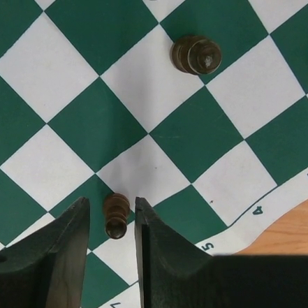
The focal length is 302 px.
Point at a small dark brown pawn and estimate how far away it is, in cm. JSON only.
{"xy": [116, 215], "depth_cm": 15.7}
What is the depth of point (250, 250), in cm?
19.0
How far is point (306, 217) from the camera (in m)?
0.18
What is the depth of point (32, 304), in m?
0.06
